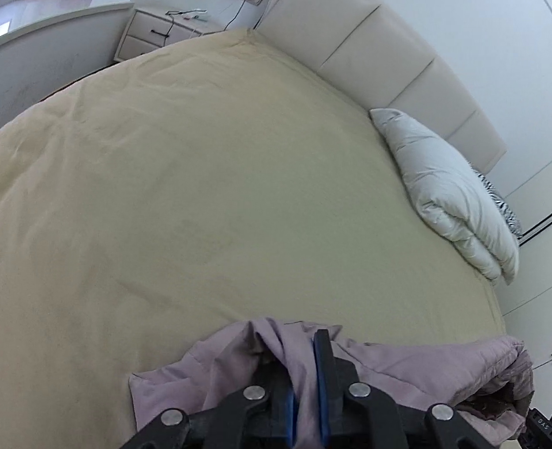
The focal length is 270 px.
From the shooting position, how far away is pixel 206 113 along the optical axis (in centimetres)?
48.2

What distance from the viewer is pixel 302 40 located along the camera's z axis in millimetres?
1272

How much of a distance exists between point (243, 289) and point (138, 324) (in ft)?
0.411

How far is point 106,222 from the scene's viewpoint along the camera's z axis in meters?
0.244

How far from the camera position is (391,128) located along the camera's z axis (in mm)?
1268

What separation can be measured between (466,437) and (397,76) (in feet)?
5.685

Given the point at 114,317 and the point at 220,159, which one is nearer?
the point at 114,317

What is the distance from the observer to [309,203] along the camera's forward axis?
482mm

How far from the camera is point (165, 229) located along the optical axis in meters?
0.283

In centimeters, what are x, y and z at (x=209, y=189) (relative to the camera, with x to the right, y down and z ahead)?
(-9.1, -4.9, 36.0)

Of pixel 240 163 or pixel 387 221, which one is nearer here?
pixel 240 163

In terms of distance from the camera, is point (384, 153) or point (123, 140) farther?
point (384, 153)

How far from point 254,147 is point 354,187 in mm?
287

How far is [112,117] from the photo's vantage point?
338 millimetres

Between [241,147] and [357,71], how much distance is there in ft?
4.176

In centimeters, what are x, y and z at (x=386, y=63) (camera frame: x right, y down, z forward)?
(60.4, -97.0, 128.7)

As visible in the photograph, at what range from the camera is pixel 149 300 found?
223 mm

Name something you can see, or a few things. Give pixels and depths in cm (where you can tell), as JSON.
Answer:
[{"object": "folded white duvet", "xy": [456, 195], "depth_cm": 83.6}, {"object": "mauve padded coat", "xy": [412, 372]}, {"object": "beige bed", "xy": [213, 204], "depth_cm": 34.7}, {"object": "nightstand", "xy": [155, 36]}, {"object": "padded headboard", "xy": [390, 49], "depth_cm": 122.8}]
